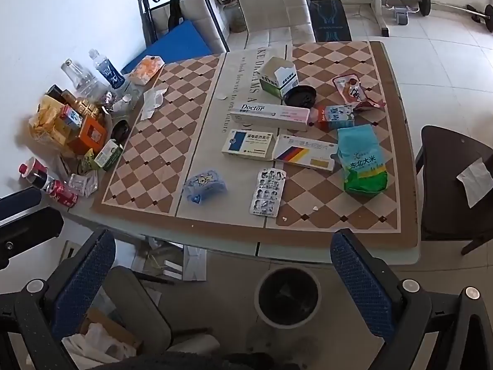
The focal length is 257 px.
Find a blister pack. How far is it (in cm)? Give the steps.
Location: (267, 192)
Edge pixels: (254, 189), (281, 195)
Size in pixels = √((281 − 254)² + (195 − 189)²) = 28 px
True size ≈ 6.1 cm
Depth = focal length × true size / size in pixels = 257 × 6.1 / 28 = 56.0 cm
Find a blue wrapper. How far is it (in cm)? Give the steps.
Location: (205, 185)
Edge pixels: (196, 175), (208, 198)
Size in pixels = √((208 − 196)² + (198 − 175)²) = 26 px
True size ≈ 6.2 cm
Depth = focal length × true size / size in pixels = 257 × 6.2 / 26 = 61.3 cm
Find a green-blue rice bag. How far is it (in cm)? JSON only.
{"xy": [362, 161], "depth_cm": 47.2}
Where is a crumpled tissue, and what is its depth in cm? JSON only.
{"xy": [153, 101], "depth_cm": 85.7}
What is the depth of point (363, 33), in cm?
177.7
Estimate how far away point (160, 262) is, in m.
1.310
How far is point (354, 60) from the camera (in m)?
0.655
